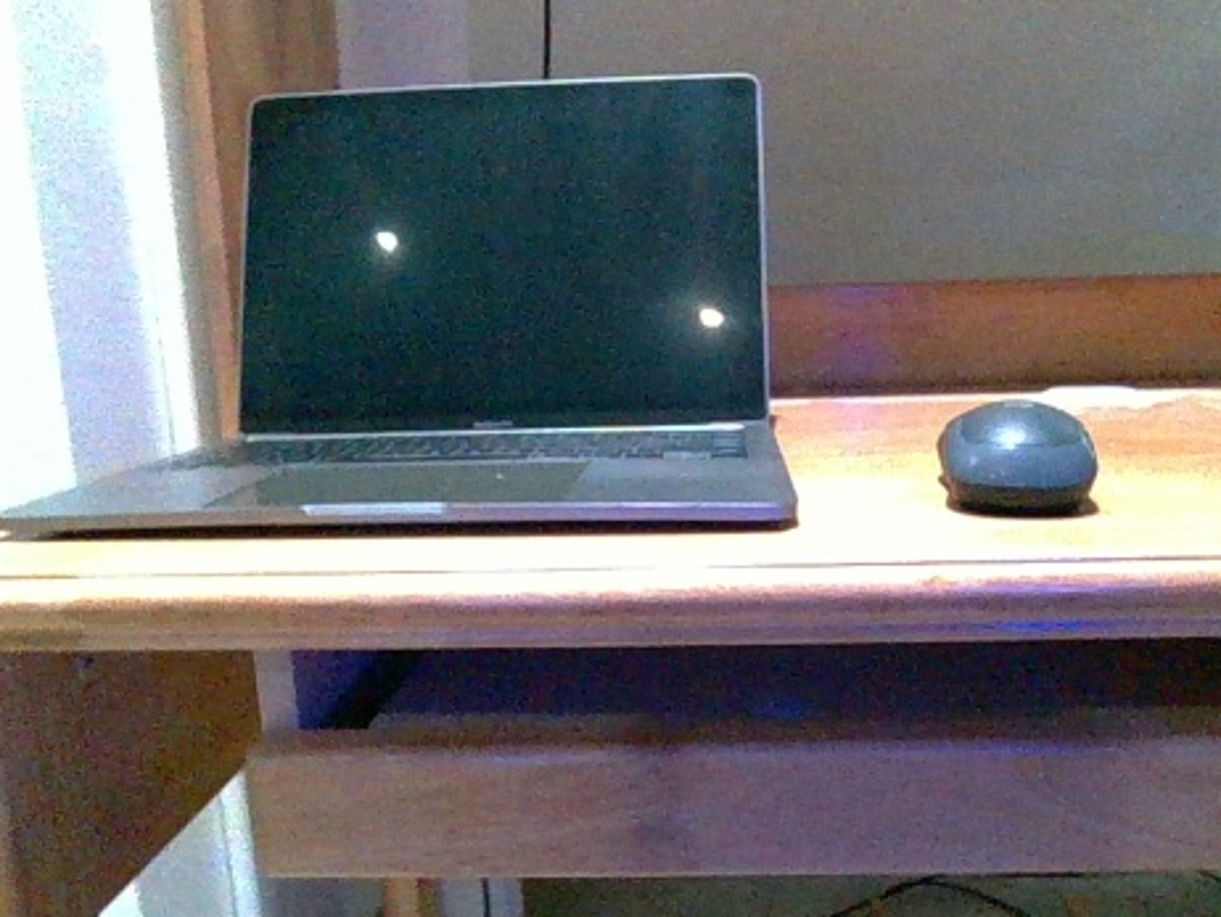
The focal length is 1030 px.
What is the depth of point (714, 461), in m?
0.485
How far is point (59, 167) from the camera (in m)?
0.665
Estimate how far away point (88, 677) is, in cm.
43.4
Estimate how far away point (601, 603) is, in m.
0.343
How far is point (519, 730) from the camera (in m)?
0.354
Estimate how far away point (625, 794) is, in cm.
36.1
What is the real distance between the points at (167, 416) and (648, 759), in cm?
56.9
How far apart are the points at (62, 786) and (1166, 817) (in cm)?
42.1
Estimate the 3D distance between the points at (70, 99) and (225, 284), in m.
0.183
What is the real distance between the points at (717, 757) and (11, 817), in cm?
27.3
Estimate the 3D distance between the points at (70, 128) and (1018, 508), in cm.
63.5
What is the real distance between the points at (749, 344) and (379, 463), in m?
0.226
